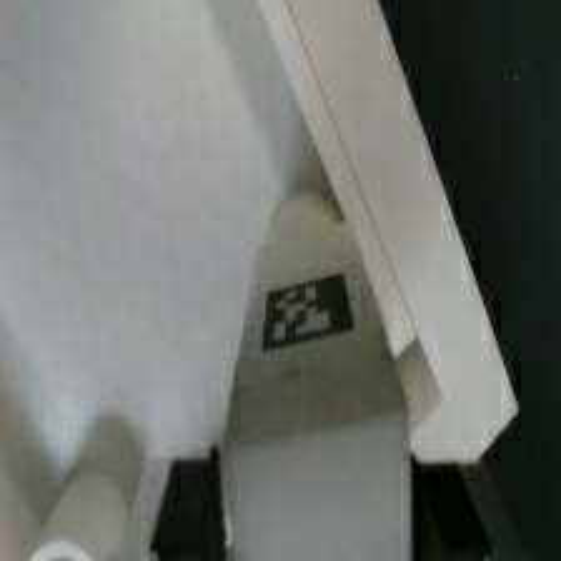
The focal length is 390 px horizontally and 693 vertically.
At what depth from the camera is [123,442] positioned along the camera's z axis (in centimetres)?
16.8

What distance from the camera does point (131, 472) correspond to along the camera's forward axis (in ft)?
0.56

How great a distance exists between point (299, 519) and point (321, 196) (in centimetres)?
9.4

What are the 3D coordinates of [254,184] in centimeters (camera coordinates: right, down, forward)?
(-1.1, -1.9, 14.8)

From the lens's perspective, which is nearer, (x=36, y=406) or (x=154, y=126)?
(x=154, y=126)

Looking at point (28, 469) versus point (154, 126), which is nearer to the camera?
point (154, 126)

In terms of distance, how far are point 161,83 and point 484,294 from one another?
0.13 m

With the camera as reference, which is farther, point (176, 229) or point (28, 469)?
point (28, 469)

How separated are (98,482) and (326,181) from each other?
12.1 cm

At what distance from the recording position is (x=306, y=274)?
3.78 inches

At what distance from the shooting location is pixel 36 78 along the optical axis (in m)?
0.14

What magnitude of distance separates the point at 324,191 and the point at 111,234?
0.08 m

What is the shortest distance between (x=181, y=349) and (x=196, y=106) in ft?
0.18

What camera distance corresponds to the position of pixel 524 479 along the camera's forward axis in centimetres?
17.5

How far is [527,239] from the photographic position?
0.15 metres

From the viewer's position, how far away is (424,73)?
0.14m

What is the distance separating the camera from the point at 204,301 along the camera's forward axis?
0.16m

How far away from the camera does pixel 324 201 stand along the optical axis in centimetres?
14.2

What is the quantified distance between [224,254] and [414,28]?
83 mm

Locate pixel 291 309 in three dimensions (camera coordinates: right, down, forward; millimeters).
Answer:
(2, 4, 94)

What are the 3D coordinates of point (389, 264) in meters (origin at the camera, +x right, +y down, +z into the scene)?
(0.033, -0.002, 0.125)
